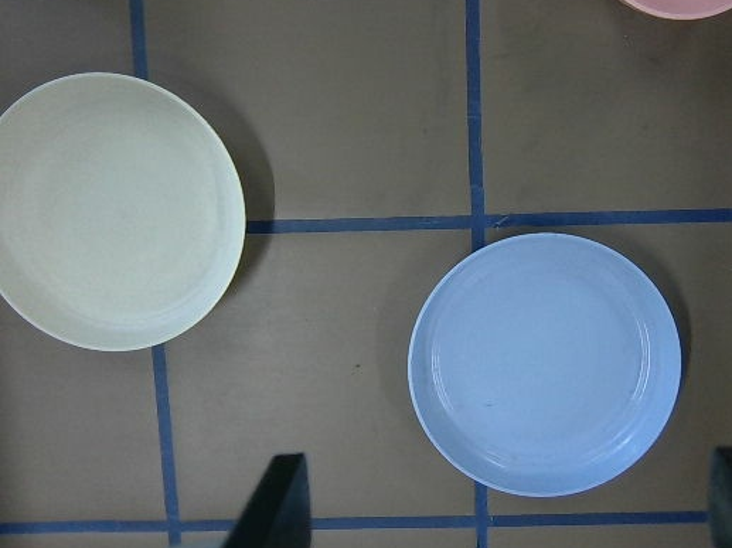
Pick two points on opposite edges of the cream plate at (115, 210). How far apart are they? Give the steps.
True size: about 20.0 cm
Edge pixels: (123, 75), (123, 351)
Apparent size = 351 - 75 = 276 px
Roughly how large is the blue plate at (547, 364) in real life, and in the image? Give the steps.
True size: about 20.2 cm
Edge pixels: (448, 461), (639, 270)
Apparent size = sqrt((639 - 448)^2 + (461 - 270)^2) = 270 px
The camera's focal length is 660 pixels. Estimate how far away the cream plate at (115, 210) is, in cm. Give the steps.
Depth = focal length * true size / apparent size = 660 * 20.0 / 276 = 47.8 cm
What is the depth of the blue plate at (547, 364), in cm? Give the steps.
Depth = focal length * true size / apparent size = 660 * 20.2 / 270 = 49.4 cm
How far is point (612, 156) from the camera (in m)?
0.488
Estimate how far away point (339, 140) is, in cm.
48.8
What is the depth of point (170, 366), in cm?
51.1
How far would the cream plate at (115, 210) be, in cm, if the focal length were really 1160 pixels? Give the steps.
Depth = focal length * true size / apparent size = 1160 * 20.0 / 276 = 84.1 cm
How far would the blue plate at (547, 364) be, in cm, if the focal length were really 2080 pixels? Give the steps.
Depth = focal length * true size / apparent size = 2080 * 20.2 / 270 = 155.6 cm
